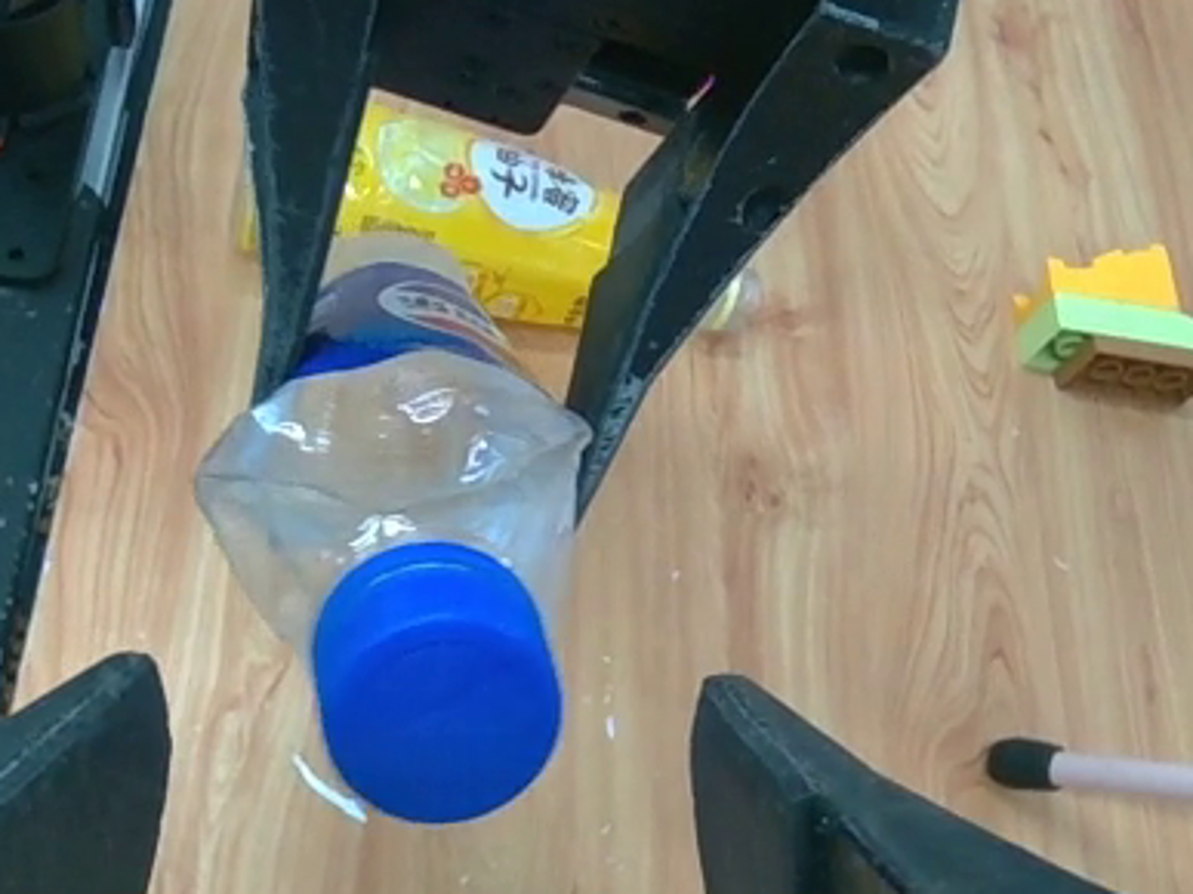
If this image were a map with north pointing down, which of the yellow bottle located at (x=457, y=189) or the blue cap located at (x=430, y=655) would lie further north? the blue cap
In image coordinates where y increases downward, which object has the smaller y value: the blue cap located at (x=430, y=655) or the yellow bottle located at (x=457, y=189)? the yellow bottle
